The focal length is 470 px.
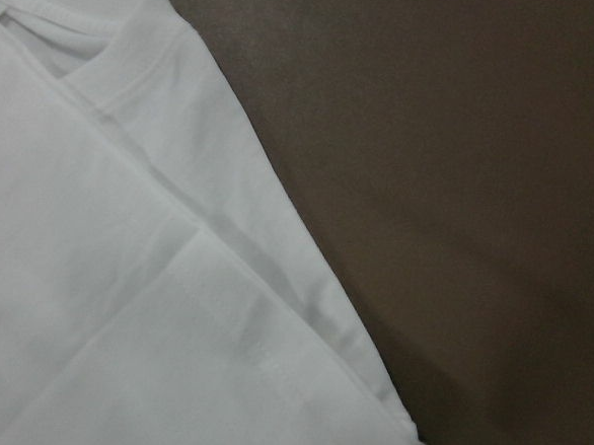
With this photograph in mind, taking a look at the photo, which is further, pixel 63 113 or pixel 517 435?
pixel 63 113

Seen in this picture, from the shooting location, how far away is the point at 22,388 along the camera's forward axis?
0.623 feet

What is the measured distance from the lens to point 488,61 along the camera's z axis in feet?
0.573

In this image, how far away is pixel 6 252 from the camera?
20.0 cm

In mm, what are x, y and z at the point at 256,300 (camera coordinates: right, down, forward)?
(-15, 29, 174)

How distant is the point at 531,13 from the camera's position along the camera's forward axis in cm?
17.4

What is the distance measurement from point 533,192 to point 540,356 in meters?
0.056

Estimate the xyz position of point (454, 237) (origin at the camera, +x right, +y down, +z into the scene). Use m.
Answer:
(0.056, 0.005, 0.167)

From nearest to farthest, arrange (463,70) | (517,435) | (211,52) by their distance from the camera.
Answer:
1. (517,435)
2. (463,70)
3. (211,52)

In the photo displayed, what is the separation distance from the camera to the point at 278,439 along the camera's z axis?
165 mm

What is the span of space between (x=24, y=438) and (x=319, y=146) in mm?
164

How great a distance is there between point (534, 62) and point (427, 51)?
0.127ft

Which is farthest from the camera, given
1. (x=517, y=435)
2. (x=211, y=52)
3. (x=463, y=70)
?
(x=211, y=52)

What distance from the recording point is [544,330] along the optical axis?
157 mm

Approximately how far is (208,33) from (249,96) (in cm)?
3.5

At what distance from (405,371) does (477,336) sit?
0.027m

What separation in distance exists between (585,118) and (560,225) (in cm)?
4.0

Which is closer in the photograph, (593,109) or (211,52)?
(593,109)

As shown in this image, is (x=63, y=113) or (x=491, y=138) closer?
(x=491, y=138)

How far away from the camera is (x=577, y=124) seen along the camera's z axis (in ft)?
0.541

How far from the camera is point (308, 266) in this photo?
0.569 ft

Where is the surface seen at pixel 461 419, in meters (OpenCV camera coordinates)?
(0.055, 0.066, 0.158)

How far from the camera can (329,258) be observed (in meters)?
0.175
